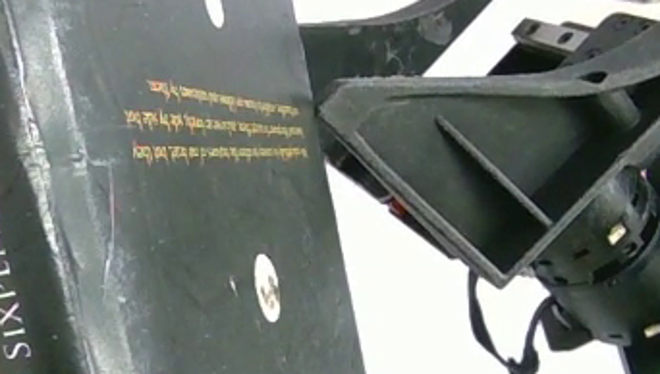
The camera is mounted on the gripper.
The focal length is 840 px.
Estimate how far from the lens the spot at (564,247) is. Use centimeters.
About 34 cm
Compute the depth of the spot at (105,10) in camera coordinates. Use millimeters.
About 130 mm
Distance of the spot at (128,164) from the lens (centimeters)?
About 12 cm
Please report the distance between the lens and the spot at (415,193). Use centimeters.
About 26 cm
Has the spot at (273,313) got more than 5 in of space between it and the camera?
Yes
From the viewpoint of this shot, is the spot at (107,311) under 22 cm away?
Yes
